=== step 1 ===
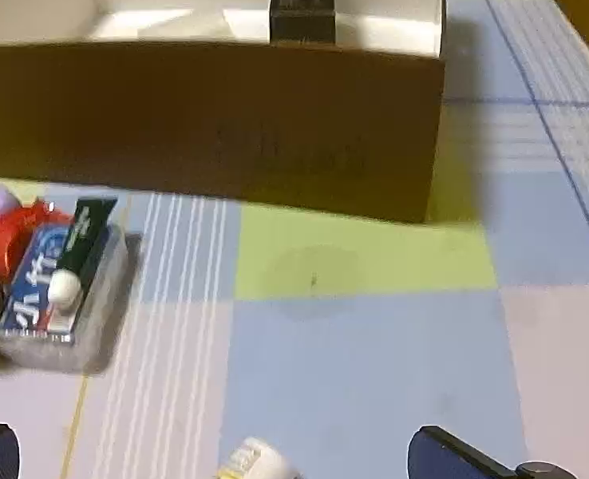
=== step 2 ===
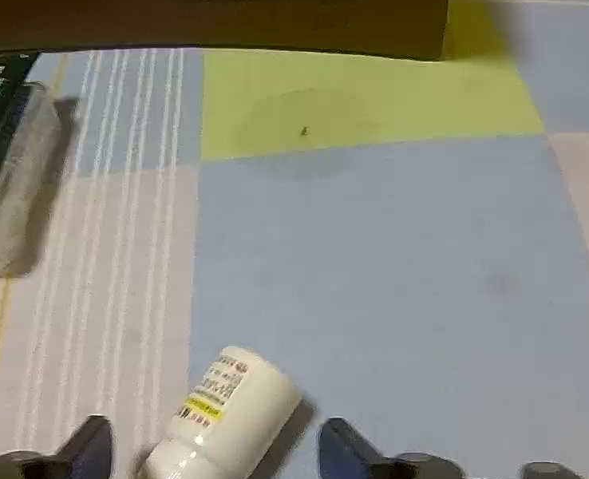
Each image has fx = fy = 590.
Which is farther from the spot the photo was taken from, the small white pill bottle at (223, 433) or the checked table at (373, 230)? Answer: The checked table.
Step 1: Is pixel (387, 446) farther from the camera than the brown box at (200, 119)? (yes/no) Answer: No.
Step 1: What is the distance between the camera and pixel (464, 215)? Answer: 35.6 centimeters.
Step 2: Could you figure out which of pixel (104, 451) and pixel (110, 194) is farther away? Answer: Pixel (110, 194).
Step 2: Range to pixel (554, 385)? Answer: 18.0 centimeters.
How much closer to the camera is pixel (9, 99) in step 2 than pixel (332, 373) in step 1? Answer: 7.0 centimeters.
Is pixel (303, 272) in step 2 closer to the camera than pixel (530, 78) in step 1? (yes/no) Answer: Yes.
